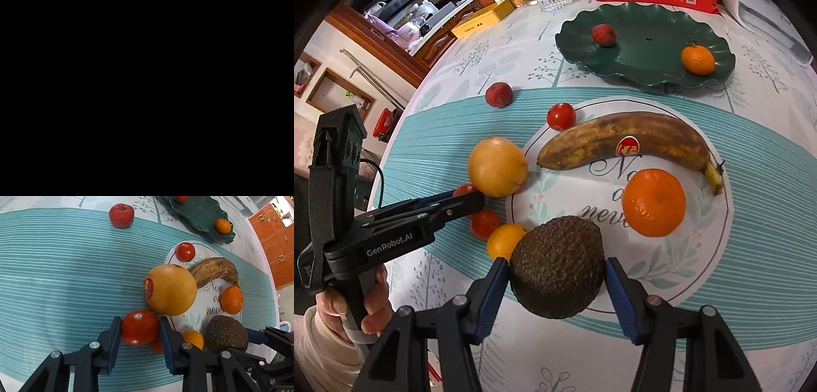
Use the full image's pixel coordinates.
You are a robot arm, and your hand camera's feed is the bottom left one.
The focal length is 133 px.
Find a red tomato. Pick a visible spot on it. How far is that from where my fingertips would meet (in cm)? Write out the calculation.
Where the fingertips would meet: at (138, 321), depth ≈ 13.1 cm
Red tomato: at (139, 329), depth ≈ 10.5 cm
Ahead = object depth − fingertip depth = 10.5 − 13.1 = -2.6 cm
Right of the fingertips ≈ 0.1 cm
Down from the fingertips ≈ 0.0 cm
Total distance = √(ahead² + right² + down²) = √((-2.6)² + 0.1² + 0.0²) = 2.6 cm
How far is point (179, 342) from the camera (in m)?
0.081
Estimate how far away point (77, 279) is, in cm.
12.8
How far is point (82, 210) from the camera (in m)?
0.154
